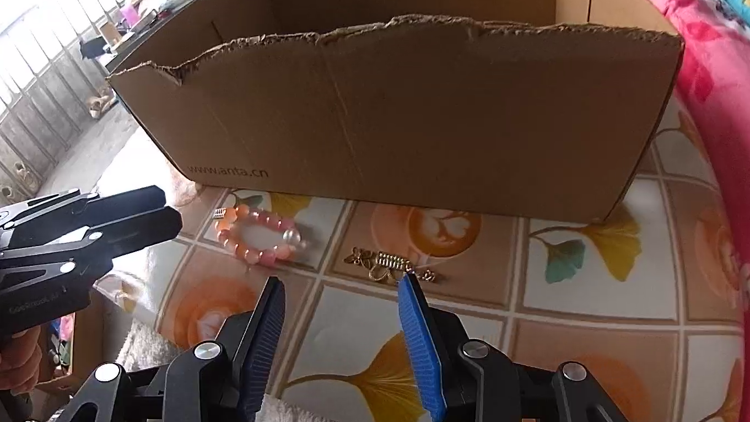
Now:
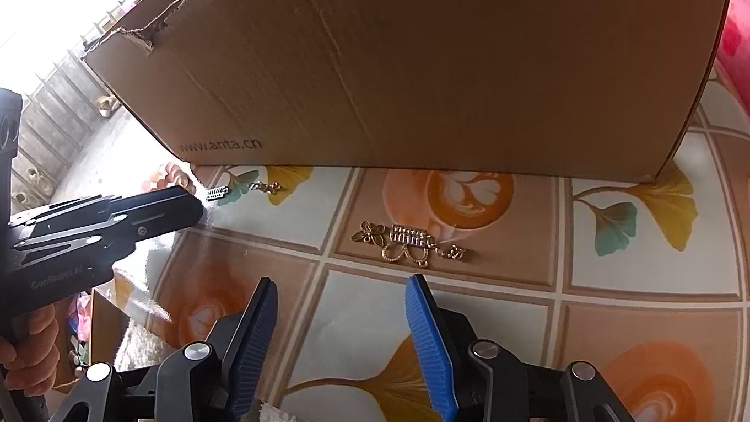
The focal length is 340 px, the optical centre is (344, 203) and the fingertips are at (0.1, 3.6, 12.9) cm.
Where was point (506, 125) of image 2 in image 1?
[478, 176]
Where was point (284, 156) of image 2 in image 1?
[287, 186]
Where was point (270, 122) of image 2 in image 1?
[278, 158]
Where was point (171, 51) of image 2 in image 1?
[197, 89]
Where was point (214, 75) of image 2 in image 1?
[234, 116]
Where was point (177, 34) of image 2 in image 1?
[206, 77]
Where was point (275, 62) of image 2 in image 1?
[291, 113]
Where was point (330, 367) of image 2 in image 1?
[324, 364]
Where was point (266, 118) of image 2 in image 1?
[275, 155]
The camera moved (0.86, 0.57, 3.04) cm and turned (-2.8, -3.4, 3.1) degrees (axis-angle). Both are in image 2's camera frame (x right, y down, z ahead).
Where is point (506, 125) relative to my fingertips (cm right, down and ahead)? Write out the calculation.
Same point in image 1: (478, 176)
Lens distortion: too large to triangulate
Estimated depth ~ 11.5 cm
Right of the camera ~ 6.1 cm
Down from the camera ~ -2.9 cm
From the fingertips = (right, down, depth) - fingertips = (6.1, -2.9, 11.5) - (0.1, 3.6, 12.9) = (6.0, -6.5, -1.4) cm
Between the fingers? no
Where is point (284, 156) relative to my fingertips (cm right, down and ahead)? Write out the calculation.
Same point in image 1: (287, 186)
Lens distortion: small
Corrected for the turn = (287, 186) rotated by (2.8, 3.4, -3.1) degrees = (306, 172)
Disparity in x = 306 - 284 = 22 px
Pixels from centre = 306 - 344 = -38 px
Depth = (focal length * move right - pixels from centre * move ahead) / disparity = (340 * 0.86 - (-38) * 3.04) / 22 = (292.4 - (-115.52)) / 22 = 407.92 / 22 = 18.5 cm
Right of the camera = (x - centre x) * depth / focal length = (284 - 344) * 18.5 / 340 = -3.3 cm
Down from the camera = (y - centre y) * depth / focal length = (156 - 203) * 18.5 / 340 = -2.6 cm
From the fingertips = (right, down, depth) - fingertips = (-3.3, -2.6, 18.5) - (0.1, 3.6, 12.9) = (-3.4, -6.2, 5.6) cm
Between the fingers? no
